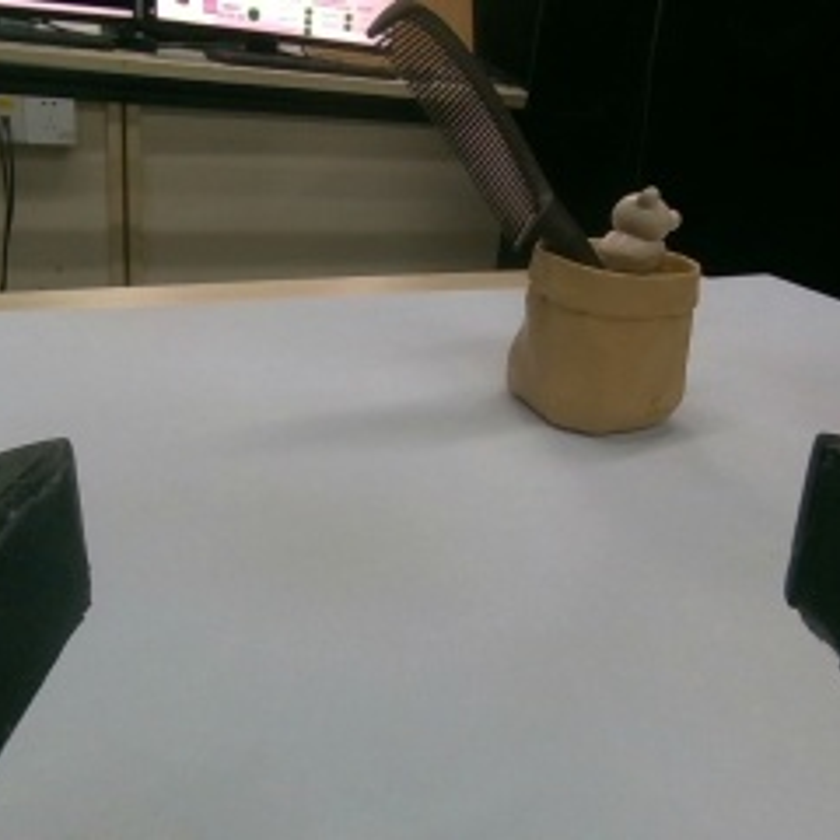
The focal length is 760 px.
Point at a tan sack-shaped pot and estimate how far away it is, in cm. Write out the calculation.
Pixel: (600, 351)
Edges: (524, 327), (687, 351)
Span in the image = √((687 - 524)² + (351 - 327)²) = 165 px
Actual span ≈ 7.6 cm
Distance = focal length × actual span / span in the image = 760 × 7.6 / 165 = 35.0 cm
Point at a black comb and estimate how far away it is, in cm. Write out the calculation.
Pixel: (428, 57)
Edges: (462, 157), (514, 122)
Span in the image = √((514 - 462)² + (157 - 122)²) = 63 px
Actual span ≈ 2.6 cm
Distance = focal length × actual span / span in the image = 760 × 2.6 / 63 = 31.4 cm
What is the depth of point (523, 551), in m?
0.268
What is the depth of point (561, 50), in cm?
147.4
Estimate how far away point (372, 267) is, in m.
1.756
